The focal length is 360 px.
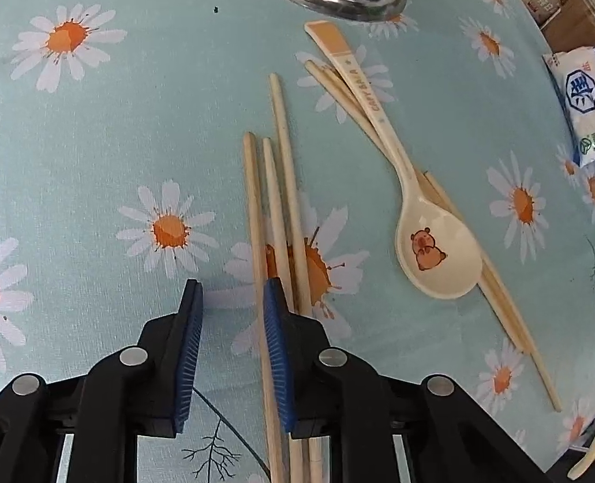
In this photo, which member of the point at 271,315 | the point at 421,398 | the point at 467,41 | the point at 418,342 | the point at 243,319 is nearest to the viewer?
the point at 421,398

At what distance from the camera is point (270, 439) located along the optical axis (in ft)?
0.409

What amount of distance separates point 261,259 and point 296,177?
38 millimetres

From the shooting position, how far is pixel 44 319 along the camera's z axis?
0.108 m

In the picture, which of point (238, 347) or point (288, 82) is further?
point (288, 82)

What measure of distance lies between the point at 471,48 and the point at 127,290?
10.29 inches

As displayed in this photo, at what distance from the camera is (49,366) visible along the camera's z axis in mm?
105

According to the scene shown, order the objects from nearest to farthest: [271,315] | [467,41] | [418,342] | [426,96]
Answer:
[271,315], [418,342], [426,96], [467,41]

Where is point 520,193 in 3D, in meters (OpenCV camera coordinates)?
(0.142, -0.025, 0.192)

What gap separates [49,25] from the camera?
125 mm

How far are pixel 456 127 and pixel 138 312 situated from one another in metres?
0.187

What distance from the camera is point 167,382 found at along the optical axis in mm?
72

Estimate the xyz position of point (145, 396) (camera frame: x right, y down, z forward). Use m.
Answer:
(-0.031, 0.035, 0.068)

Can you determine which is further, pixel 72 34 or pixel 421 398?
pixel 72 34

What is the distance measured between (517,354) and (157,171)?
21.0 centimetres

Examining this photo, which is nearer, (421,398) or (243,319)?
(421,398)

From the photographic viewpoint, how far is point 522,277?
179mm

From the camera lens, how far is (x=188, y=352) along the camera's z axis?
0.288 ft

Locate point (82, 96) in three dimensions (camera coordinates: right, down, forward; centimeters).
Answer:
(-9.3, -6.3, 12.6)

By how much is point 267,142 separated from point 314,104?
33 mm

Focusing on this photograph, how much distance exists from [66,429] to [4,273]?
3.31 inches

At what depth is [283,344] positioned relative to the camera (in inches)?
3.53

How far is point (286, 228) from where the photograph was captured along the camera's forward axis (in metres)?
0.143
